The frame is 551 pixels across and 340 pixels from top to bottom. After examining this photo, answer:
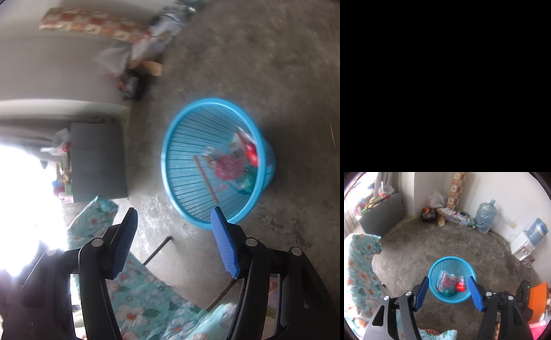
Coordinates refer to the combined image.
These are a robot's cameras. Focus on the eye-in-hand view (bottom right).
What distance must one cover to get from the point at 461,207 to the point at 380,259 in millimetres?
1294

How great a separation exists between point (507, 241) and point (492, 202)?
2.336ft

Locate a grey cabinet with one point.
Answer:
[382, 215]

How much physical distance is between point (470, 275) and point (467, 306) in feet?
0.972

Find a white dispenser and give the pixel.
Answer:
[522, 248]

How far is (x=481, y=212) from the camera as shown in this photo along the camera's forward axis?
2.655 ft

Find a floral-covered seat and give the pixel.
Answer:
[359, 270]

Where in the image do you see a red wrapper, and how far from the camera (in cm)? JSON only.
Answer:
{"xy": [461, 286], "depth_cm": 46.9}

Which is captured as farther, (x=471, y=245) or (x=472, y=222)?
(x=472, y=222)

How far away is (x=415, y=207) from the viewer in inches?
32.07

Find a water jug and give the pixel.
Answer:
(485, 216)

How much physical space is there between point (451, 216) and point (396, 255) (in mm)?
780

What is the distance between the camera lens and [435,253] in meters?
0.709

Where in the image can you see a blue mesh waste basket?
(447,262)

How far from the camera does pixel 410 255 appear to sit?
658 mm

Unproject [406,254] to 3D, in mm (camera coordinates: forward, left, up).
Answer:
(653, 371, 34)

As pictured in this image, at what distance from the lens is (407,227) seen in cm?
81.2

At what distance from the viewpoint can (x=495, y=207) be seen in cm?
72.3

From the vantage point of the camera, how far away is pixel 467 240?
33.81 inches

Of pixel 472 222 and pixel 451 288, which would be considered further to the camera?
pixel 472 222

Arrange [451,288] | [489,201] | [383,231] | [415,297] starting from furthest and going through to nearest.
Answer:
1. [489,201]
2. [383,231]
3. [451,288]
4. [415,297]

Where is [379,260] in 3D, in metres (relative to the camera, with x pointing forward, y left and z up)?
(0.566, 0.673, -0.012)

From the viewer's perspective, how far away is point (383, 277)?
50.9 cm
